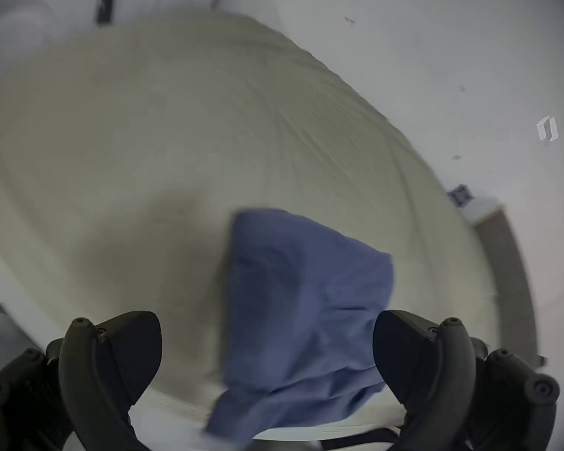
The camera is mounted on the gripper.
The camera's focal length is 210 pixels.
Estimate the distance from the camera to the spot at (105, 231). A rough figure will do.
6 in
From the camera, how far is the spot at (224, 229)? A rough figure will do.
9 in
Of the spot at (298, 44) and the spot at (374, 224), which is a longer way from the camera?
the spot at (298, 44)
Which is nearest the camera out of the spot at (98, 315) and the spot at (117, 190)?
the spot at (98, 315)
